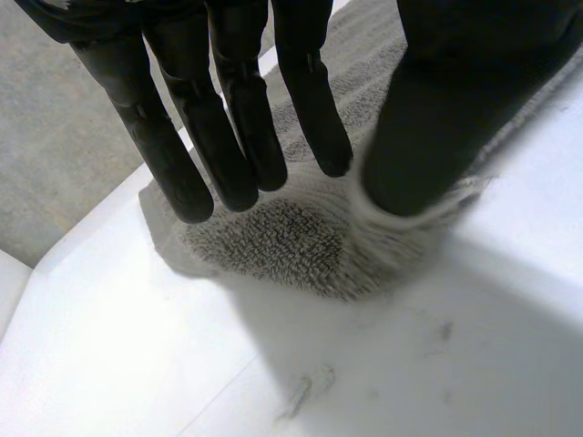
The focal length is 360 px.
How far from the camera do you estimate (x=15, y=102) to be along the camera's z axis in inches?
20.07

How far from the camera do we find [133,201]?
464 mm

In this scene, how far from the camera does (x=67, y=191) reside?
0.573m

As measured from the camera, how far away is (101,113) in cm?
55.9

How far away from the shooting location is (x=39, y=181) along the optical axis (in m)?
0.552

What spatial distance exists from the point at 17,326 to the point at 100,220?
16.3 cm

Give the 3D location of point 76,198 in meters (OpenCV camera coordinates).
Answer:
(-0.352, -0.039, 0.581)

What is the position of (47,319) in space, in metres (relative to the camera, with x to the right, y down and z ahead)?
(-0.257, 0.103, 0.372)

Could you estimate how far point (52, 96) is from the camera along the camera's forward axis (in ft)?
1.724

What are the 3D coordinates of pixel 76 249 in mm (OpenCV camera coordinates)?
(-285, 38, 470)

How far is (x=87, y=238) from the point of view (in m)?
0.478

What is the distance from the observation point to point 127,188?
21.26 inches

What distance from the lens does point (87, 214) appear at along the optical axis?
59.0cm
